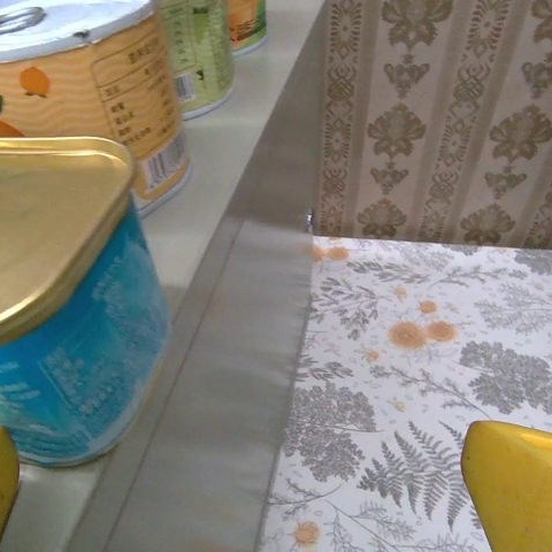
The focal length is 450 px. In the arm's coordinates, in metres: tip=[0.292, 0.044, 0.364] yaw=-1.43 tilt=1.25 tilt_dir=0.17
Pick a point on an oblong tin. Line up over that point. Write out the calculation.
Oblong tin: pixel (2, 312)
Spot straight below the gripper: below the image
Error right in the image ≈ -0.032 m
Error up in the image ≈ 0.002 m
Image right, in the arm's axes = (cos(yaw), sin(yaw)) = (cos(-1.43), sin(-1.43)) = (0.140, -0.990)
Image up, in the arm's axes = (-sin(yaw), cos(yaw)) = (0.990, 0.140)
Move = error right × image right + error up × image up = -0.032 × (0.140, -0.990) + 0.002 × (0.990, 0.140) = (-0.003, 0.032) m
Goal = tip + move = (0.292, 0.044) + (-0.003, 0.032) = (0.289, 0.076) m
Distance to move = √((-0.003)² + 0.032²) = 0.032 m
Already lined up (within 0.02 m)? 0.032 ≥ 0.02, so no
